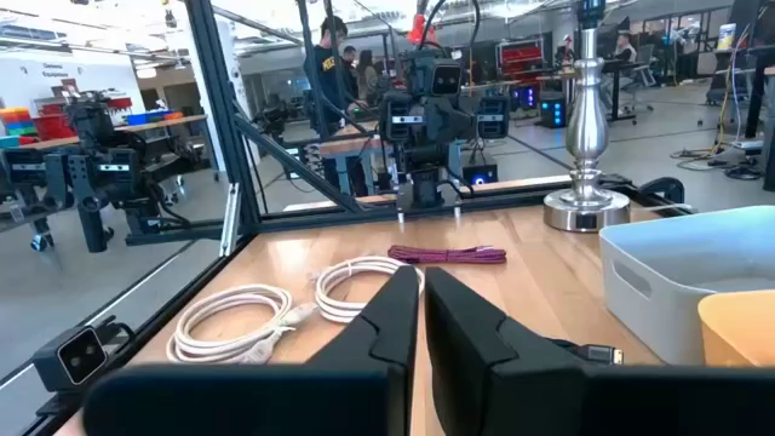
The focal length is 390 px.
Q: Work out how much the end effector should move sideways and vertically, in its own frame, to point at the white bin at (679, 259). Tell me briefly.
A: Move the gripper 30.3cm to the right and 13.3cm down.
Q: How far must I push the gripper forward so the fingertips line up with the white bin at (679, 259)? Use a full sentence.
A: The fingertips would come level with the white bin after a forward move of 27.8cm.
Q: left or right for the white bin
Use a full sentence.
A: In the photo, the white bin is found to the right of the gripper.
